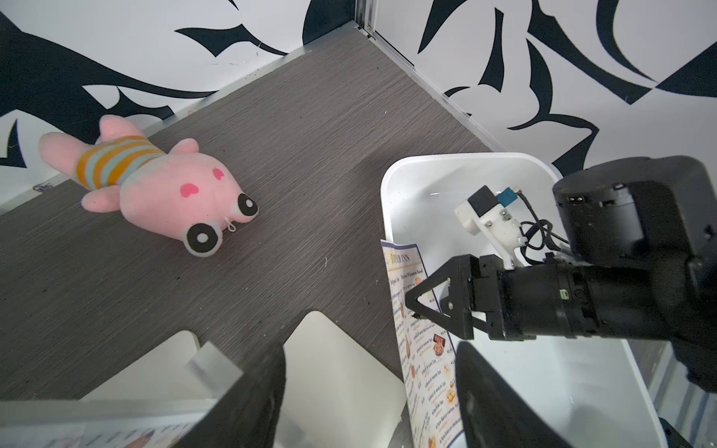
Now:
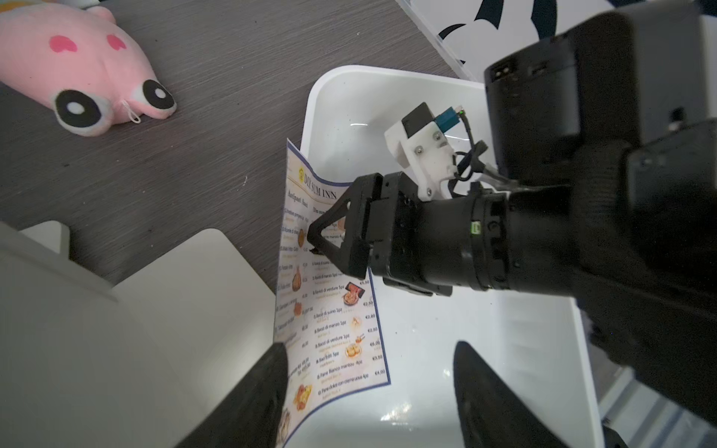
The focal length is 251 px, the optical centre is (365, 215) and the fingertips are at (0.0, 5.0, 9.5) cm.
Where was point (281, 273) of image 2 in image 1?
[400, 349]
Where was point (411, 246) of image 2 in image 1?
[510, 310]
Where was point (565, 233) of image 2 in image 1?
[641, 299]
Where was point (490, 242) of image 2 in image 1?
[580, 306]
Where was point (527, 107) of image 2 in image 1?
[601, 224]
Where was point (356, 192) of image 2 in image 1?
[454, 271]
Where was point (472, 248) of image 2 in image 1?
[565, 310]
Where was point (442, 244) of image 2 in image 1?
[535, 306]
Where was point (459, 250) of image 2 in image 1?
[554, 311]
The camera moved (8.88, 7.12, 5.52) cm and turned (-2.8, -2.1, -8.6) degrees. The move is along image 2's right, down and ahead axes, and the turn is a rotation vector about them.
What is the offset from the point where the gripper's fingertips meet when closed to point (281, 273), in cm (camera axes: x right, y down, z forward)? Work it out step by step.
In image 1: (400, 349)
Lens distortion: small
Without the rotation = (400, 349) rotated by (2.8, 2.1, 8.6) degrees = (389, 338)
Parallax in x = 389 - 281 = 108 px
Pixels from centre = 389 - 365 = 24 px
Depth = (focal length × move right - pixels from centre × move ahead) / parallax = (251 × 8.88 - 24 × 5.52) / 108 = (2228.88 - 132.48) / 108 = 2096.4 / 108 = 19.4 cm
Right of the camera ≈ -6.5 cm
Down from the camera ≈ 4.2 cm
From the fingertips = (right, down, depth) - fingertips = (-6.5, 4.2, 19.4) - (0.0, 5.0, 9.5) = (-6.5, -0.8, 9.9) cm
Between the fingers? no
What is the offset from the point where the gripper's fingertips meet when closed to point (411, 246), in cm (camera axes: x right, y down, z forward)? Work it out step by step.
In image 1: (510, 310)
Lens distortion: small
Without the rotation = (510, 310) rotated by (2.8, 2.1, 8.6) degrees = (504, 319)
Parallax in x = 504 - 411 = 93 px
Pixels from centre = 504 - 365 = 139 px
Depth = (focal length × move right - pixels from centre × move ahead) / parallax = (251 × 8.88 - 139 × 5.52) / 93 = (2228.88 - 767.28) / 93 = 1461.6 / 93 = 15.7 cm
Right of the camera = (x - centre x) × depth / focal length = (411 - 365) × 15.7 / 251 = 2.9 cm
Down from the camera = (y - centre y) × depth / focal length = (246 - 215) × 15.7 / 251 = 1.9 cm
From the fingertips = (right, down, depth) - fingertips = (2.9, 1.9, 15.7) - (0.0, 5.0, 9.5) = (2.9, -3.1, 6.2) cm
Between the fingers? no
